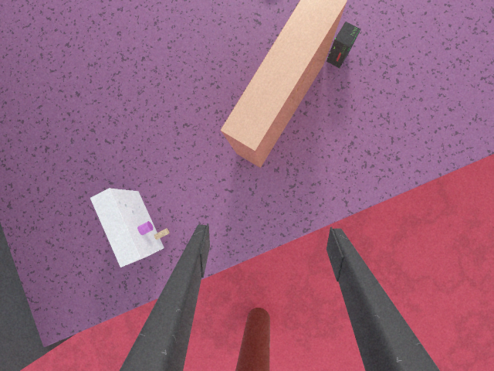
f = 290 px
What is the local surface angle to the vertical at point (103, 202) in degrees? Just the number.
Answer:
90
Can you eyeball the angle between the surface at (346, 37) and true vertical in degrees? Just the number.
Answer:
90
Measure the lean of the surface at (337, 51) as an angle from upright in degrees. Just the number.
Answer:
0
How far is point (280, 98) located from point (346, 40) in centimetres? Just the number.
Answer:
16.9
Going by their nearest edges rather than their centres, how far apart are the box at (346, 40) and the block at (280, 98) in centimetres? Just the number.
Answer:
0.6
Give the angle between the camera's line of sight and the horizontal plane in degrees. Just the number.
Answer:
84
